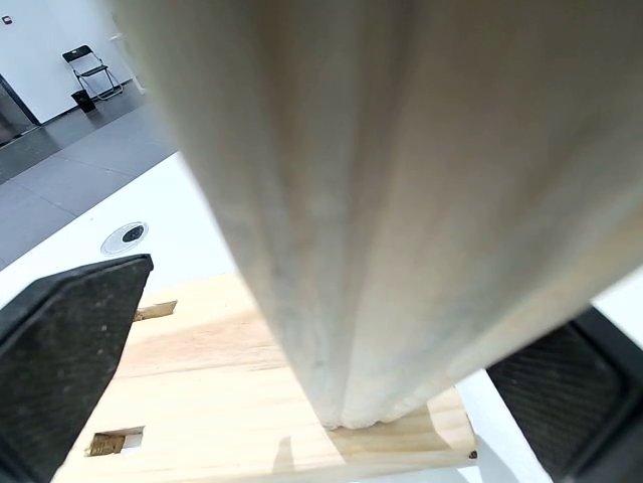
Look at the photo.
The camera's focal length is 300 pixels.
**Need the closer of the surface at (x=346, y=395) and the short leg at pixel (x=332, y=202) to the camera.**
The short leg at pixel (x=332, y=202) sits closer.

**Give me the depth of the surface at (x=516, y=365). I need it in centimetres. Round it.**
I'd estimate 6 centimetres.

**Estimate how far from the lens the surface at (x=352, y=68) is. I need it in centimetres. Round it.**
The camera is 6 centimetres from the surface at (x=352, y=68).

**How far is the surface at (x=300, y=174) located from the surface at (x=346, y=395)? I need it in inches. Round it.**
Around 3 inches, point to point.

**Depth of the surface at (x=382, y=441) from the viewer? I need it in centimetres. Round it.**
12 centimetres from the camera.

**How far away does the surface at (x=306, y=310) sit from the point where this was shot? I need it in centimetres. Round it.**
Approximately 6 centimetres.

